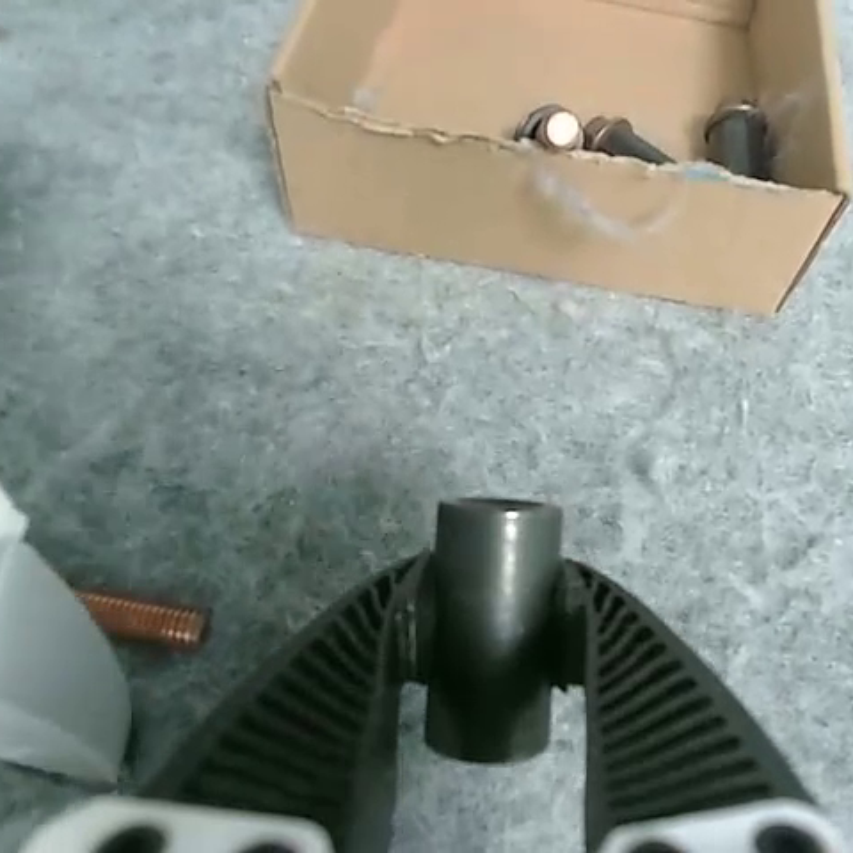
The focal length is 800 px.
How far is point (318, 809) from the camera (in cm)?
7.9
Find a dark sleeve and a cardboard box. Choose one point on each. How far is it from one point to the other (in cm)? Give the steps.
Dark sleeve: pixel (494, 535), depth ≈ 11.8 cm
Cardboard box: pixel (534, 221), depth ≈ 22.1 cm
Offset across the image ≈ 7.3 cm
Depth offset = 22.1 - 11.8 = 10.3 cm
Total distance = sqrt(offset across the image^2 + depth offset^2) = sqrt(7.3^2 + 10.3^2) = 12.6 cm
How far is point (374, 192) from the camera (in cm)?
22.0
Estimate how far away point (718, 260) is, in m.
0.23
